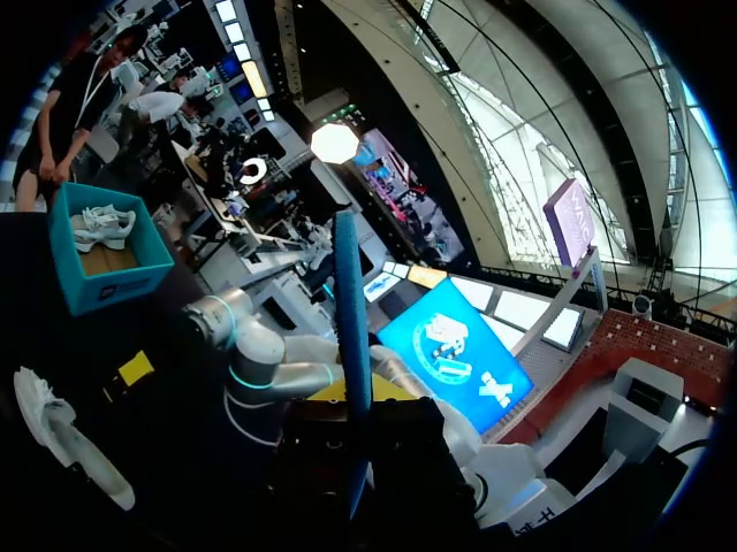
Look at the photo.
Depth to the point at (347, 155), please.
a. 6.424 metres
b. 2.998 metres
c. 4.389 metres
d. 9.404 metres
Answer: c.
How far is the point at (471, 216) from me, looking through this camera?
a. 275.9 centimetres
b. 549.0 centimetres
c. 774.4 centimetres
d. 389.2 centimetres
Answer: b.
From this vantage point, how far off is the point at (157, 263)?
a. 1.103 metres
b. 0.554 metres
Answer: b.
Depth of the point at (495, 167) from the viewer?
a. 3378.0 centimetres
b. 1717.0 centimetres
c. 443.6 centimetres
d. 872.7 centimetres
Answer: c.
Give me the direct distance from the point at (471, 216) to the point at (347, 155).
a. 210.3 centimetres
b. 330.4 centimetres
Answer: b.
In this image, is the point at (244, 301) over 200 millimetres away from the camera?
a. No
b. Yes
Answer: b.
